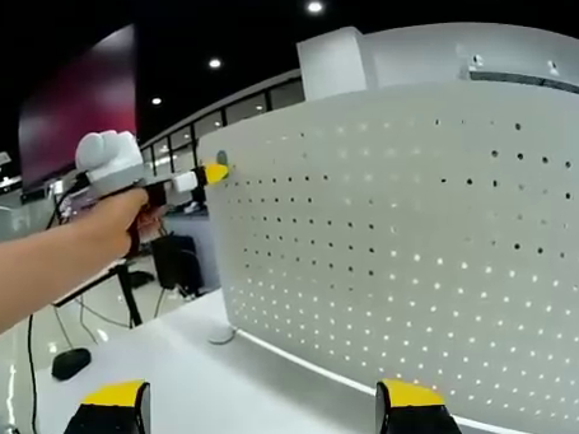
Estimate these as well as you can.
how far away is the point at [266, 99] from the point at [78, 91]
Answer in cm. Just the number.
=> 376.1
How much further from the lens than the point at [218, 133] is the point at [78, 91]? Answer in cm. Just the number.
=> 11.6
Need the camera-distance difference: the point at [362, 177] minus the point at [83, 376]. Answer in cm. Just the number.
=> -4.9
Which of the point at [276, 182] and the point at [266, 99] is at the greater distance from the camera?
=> point at [266, 99]
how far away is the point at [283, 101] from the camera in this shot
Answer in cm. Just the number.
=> 379.5
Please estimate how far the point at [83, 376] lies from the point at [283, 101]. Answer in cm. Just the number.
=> 404.2
